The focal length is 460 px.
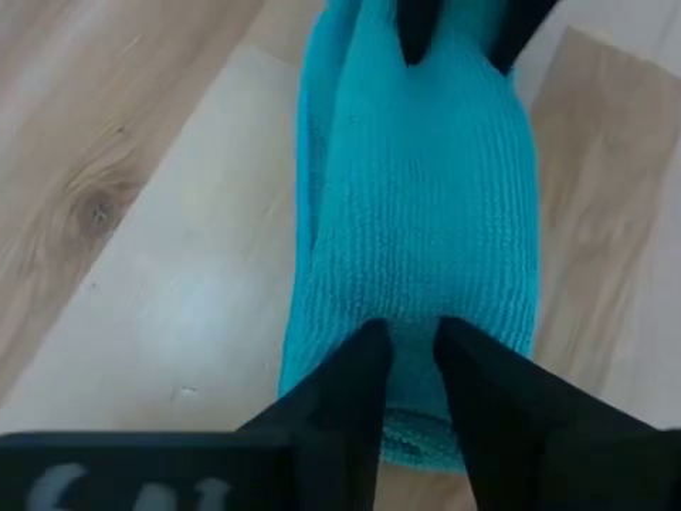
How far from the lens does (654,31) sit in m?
0.138

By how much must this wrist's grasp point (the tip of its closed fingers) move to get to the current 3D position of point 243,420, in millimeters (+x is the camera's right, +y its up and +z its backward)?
(-39, -19, -1)

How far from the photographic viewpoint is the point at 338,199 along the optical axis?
0.104m

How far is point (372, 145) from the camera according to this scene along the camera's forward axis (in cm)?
10.8

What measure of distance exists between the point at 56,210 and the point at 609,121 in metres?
0.155

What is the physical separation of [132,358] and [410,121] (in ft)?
0.288

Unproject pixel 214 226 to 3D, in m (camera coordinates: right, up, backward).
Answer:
(-0.032, 0.007, -0.120)

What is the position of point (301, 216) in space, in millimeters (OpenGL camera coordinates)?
(-10, 10, -116)

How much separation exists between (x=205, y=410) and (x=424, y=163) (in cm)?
7.8

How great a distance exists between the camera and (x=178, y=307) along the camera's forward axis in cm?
11.5

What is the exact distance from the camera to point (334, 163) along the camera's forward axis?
0.352 feet

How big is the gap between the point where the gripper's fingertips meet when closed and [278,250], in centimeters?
4.0

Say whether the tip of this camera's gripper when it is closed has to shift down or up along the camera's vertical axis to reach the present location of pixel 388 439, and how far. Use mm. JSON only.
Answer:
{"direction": "down", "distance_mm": 22}

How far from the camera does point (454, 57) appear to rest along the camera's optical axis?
0.383 ft

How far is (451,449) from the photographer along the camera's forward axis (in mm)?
101

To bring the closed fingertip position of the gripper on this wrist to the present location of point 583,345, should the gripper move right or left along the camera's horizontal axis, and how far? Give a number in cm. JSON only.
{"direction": "right", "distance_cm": 4.8}

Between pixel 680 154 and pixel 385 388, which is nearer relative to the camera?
pixel 385 388

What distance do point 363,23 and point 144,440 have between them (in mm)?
112

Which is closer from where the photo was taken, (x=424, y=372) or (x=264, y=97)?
(x=424, y=372)

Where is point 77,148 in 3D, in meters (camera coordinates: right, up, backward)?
(-0.069, 0.028, -0.124)

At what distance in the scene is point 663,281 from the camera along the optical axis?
0.120m

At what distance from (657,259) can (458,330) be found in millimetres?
70

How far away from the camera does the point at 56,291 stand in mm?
116
